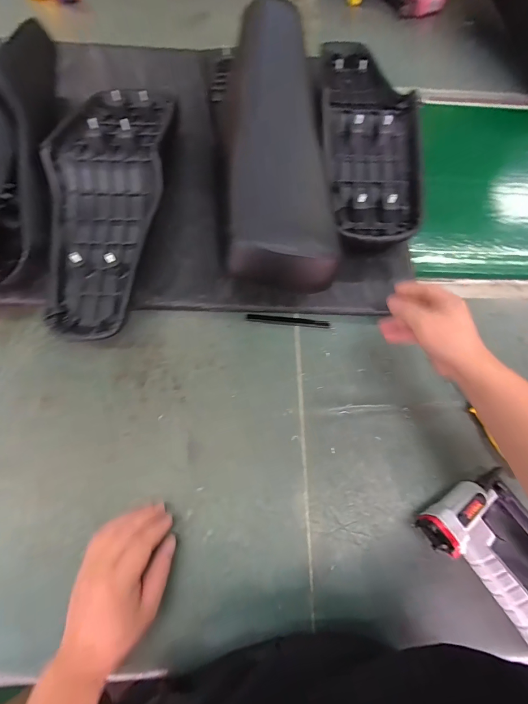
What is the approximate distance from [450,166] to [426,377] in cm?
94.7

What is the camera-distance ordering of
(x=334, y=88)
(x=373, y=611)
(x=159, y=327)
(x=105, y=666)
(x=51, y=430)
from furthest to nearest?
(x=334, y=88) → (x=159, y=327) → (x=51, y=430) → (x=373, y=611) → (x=105, y=666)

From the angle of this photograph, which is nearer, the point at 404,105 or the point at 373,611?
the point at 373,611

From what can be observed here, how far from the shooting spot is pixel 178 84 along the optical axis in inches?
29.78

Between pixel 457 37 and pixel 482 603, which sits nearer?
pixel 482 603

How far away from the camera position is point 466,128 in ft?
3.371

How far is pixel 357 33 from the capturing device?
2.940 ft

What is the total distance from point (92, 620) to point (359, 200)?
0.631 m

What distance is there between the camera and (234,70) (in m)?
0.524

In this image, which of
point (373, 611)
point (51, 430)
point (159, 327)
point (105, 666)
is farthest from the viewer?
point (159, 327)

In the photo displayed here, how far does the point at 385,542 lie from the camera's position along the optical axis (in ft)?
1.428

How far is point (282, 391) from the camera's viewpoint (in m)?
0.506

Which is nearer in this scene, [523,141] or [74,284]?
[74,284]

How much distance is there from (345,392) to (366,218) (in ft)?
0.964

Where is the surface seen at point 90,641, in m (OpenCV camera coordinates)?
(-0.167, 0.277, 0.326)

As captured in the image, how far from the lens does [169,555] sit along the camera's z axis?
39.2 centimetres

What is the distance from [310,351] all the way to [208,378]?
0.164 m

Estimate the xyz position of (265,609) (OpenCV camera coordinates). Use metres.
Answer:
(0.002, 0.303, 0.400)

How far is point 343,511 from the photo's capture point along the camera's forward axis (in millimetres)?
450

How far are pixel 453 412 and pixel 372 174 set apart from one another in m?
0.414

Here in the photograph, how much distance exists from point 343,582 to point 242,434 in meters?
0.219

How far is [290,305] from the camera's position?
551 millimetres

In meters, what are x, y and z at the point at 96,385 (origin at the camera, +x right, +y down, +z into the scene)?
(-0.245, 0.048, 0.498)
